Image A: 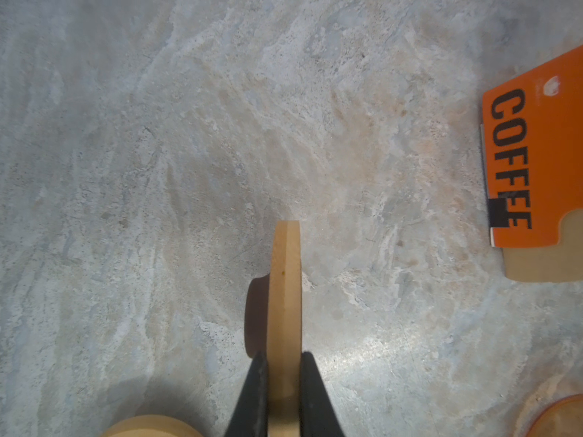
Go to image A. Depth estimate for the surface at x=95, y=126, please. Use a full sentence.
Relative to the camera, the surface at x=95, y=126 sits at a depth of 17.5 cm.
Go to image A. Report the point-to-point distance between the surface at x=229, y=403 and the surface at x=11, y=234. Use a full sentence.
The surface at x=11, y=234 lies at a distance from the surface at x=229, y=403 of about 19.7 cm.
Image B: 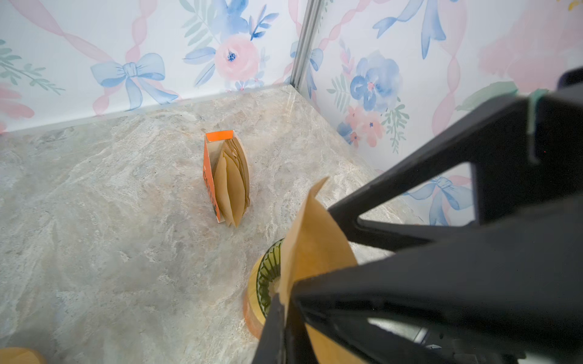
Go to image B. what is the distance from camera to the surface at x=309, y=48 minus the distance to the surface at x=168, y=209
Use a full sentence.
Relative to the surface at x=168, y=209, the surface at x=309, y=48 is further back by 30.4 cm.
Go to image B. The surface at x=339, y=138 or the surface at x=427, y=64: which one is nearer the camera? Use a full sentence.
Of the surface at x=339, y=138 and the surface at x=427, y=64, the one in front from the camera's view is the surface at x=427, y=64.
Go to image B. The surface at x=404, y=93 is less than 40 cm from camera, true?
nope
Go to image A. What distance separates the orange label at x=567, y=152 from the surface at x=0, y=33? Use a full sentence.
In the real scene, the orange label at x=567, y=152 and the surface at x=0, y=33 are separated by 37.2 cm, point to point.
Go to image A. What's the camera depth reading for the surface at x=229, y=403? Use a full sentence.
The surface at x=229, y=403 has a depth from the camera of 18.4 cm.
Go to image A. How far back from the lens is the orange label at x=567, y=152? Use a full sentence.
Relative to the camera, the orange label at x=567, y=152 sits at a depth of 14.5 cm.
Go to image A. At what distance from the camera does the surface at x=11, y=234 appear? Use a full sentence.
In camera coordinates, the surface at x=11, y=234 has a depth of 17.1 cm.
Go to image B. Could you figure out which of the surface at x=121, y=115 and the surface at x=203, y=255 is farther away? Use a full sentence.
As for the surface at x=121, y=115 and the surface at x=203, y=255, the farther away is the surface at x=121, y=115.
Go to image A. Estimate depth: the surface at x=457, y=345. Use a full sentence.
The distance from the camera to the surface at x=457, y=345 is 19.8 cm.
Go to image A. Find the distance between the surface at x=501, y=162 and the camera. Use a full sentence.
The camera sees the surface at x=501, y=162 at a depth of 18.2 cm.
